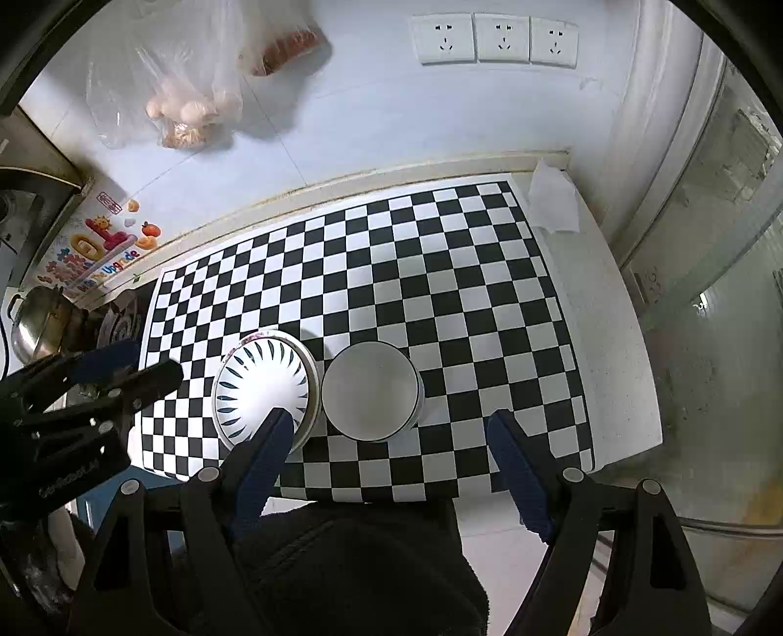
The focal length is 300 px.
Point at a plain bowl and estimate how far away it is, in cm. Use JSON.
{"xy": [370, 397], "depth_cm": 30.2}
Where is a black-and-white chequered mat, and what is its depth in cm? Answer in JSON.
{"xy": [440, 273], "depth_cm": 43.2}
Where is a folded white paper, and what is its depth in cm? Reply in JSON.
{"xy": [555, 206], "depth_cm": 40.6}
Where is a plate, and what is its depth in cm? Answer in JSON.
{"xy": [261, 386], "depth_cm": 41.3}
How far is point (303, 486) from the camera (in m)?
0.363
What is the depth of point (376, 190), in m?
0.525
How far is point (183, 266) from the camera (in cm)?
58.1
